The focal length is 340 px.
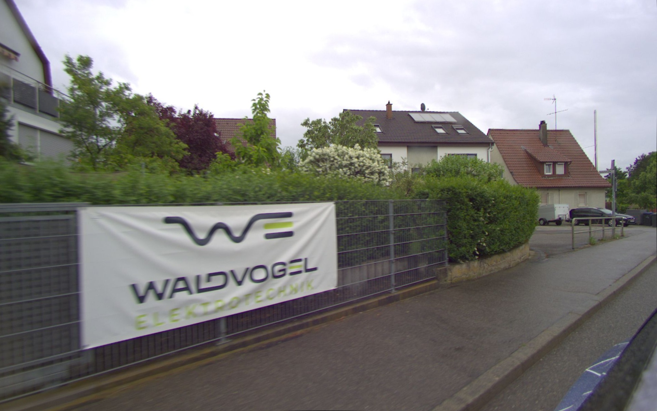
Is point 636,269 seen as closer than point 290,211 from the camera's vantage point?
No

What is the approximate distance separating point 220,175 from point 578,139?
43023mm

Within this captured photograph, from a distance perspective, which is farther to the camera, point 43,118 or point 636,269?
point 43,118

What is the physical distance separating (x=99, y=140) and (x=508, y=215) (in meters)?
11.5

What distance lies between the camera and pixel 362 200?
4.98m

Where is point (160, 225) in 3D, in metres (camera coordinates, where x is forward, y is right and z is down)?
(2.79, -1.34, 0.19)

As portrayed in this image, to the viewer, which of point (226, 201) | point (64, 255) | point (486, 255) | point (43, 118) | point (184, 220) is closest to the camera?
point (64, 255)

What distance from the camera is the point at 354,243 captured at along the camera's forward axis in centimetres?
503

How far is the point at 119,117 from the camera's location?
956 centimetres

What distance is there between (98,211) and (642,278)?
30.5 ft

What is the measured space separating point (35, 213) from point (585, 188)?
40.4 m

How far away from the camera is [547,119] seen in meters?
35.4

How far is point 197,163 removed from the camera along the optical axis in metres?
13.7

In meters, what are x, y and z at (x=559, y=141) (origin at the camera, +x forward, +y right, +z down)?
(35.52, 24.64, -6.06)

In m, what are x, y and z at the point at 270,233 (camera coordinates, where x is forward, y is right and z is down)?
(3.46, -0.55, 0.31)

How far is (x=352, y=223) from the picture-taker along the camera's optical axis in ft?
16.1

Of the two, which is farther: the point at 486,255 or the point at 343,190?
the point at 486,255

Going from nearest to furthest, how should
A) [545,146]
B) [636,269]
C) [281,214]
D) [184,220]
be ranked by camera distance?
1. [184,220]
2. [281,214]
3. [636,269]
4. [545,146]

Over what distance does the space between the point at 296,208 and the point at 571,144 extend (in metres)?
41.7

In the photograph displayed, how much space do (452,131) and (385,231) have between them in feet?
97.2

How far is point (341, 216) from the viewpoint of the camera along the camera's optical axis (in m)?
4.56

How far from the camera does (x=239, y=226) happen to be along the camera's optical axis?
3.24m

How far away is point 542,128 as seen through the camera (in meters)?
36.3
